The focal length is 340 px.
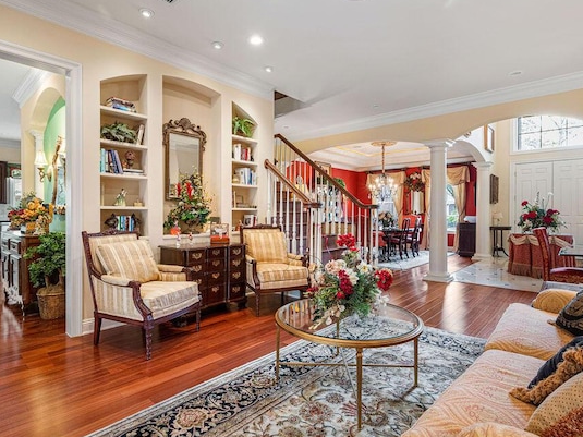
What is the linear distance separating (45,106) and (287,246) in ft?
14.1

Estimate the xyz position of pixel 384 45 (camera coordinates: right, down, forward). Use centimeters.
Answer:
(106, -200, 398)

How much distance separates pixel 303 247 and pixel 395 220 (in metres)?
6.63

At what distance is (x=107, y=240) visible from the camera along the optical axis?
335cm

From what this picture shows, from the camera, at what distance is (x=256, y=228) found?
4668 millimetres

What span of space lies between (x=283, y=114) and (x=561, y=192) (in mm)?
7597

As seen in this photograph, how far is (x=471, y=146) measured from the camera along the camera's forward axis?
8293mm

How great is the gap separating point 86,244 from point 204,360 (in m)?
1.57

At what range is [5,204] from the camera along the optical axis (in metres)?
8.75

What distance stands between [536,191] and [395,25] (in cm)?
807

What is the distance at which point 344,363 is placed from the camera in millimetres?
2486

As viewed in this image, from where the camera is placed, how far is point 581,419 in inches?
38.0

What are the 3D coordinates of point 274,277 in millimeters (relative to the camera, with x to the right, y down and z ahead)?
(-216, 711, 4115)

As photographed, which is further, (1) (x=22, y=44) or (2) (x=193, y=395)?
(1) (x=22, y=44)

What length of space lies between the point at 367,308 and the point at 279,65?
11.5 feet

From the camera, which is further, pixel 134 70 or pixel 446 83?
pixel 446 83

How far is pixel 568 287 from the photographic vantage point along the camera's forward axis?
9.87 feet

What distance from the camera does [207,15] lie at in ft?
11.0

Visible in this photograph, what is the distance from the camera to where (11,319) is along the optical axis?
3.72 meters

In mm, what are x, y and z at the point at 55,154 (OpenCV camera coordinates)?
(-3426, -930, 4792)

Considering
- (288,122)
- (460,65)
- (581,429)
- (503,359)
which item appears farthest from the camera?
(288,122)

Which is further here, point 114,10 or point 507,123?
point 507,123

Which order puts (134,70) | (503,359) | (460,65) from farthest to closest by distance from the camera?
1. (460,65)
2. (134,70)
3. (503,359)
